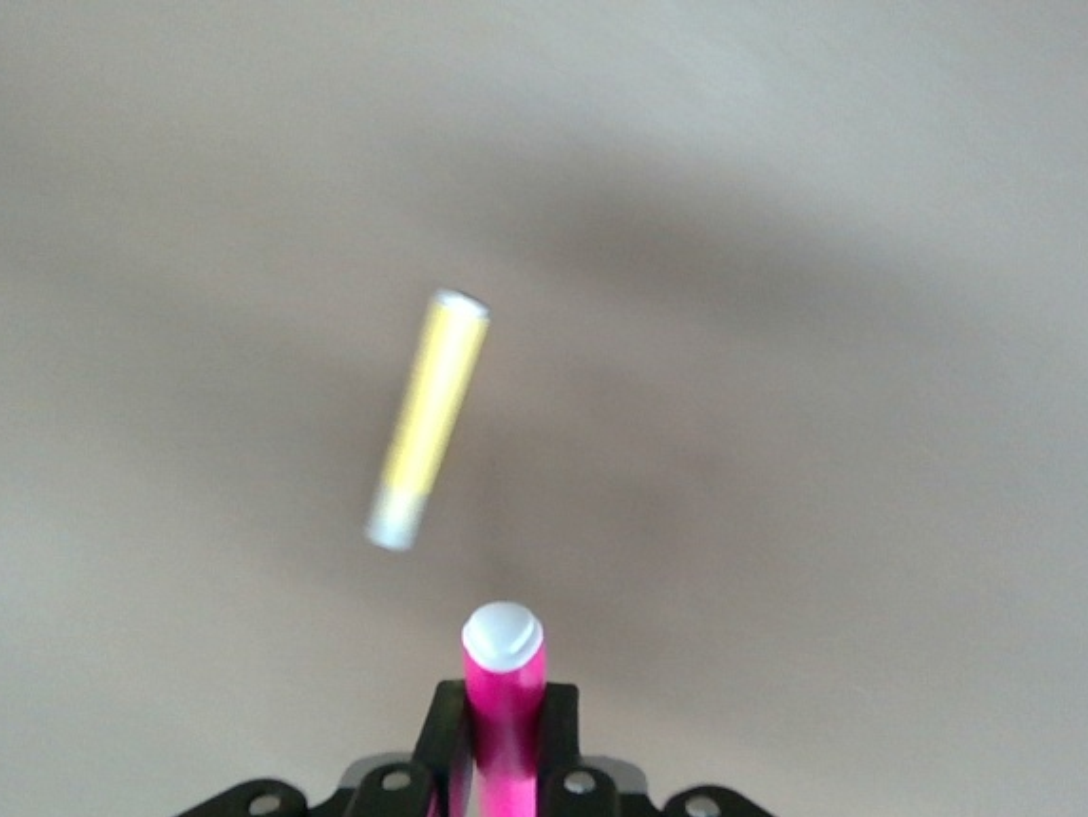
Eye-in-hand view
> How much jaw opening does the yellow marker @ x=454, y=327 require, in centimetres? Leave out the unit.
2.5
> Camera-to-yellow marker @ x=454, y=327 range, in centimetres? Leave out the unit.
32.1
